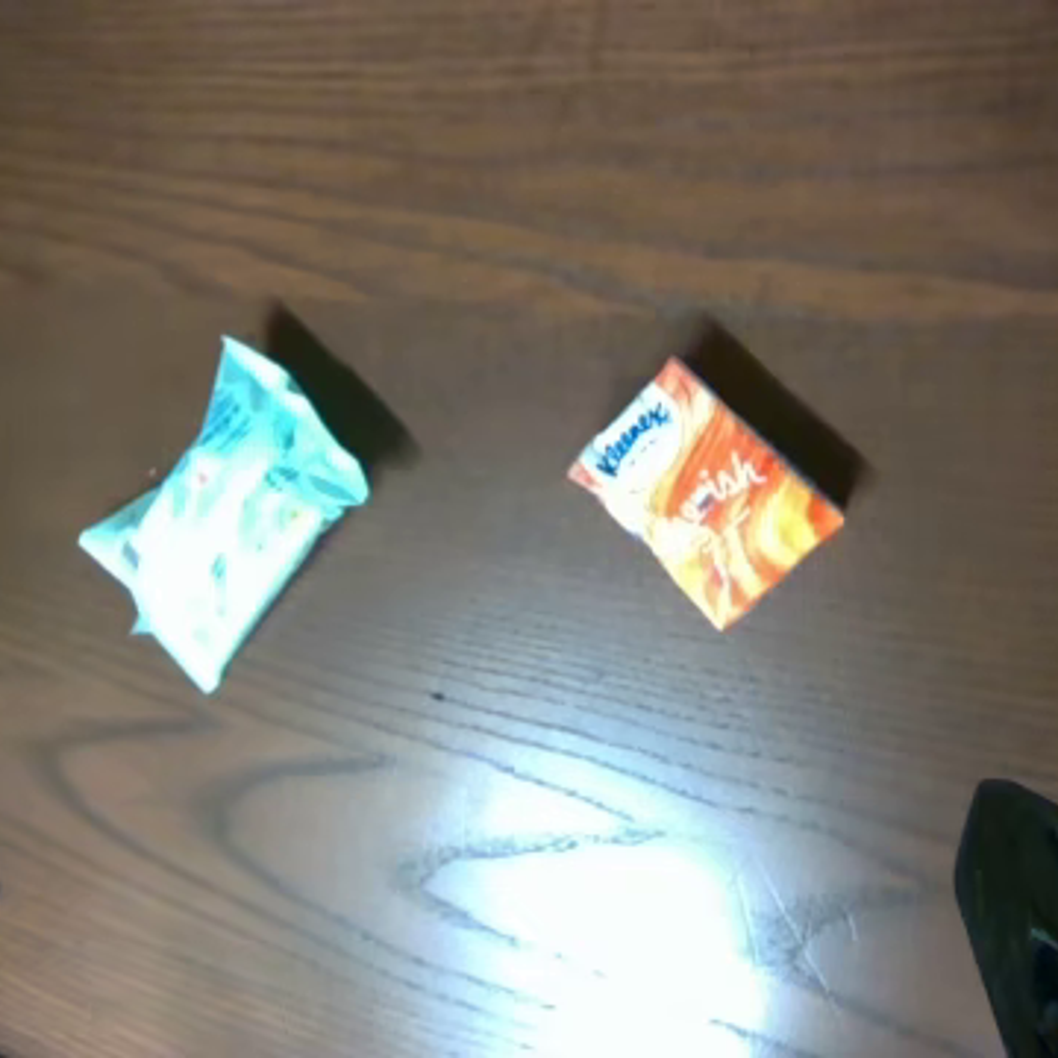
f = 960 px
gripper aperture needed for the small orange tissue pack?
Options: 2.4 cm | 4.7 cm
4.7 cm
Distance of the pale white-green packet from the lens?
Options: 4.6 cm | 18.5 cm | 9.3 cm | 36.8 cm
36.8 cm
Length of the small orange tissue pack?
Options: 13.1 cm | 6.9 cm | 3.7 cm
6.9 cm
Please report the distance between the lens and the small orange tissue pack.
Options: 19.7 cm | 29.4 cm | 43.7 cm | 65.1 cm
29.4 cm
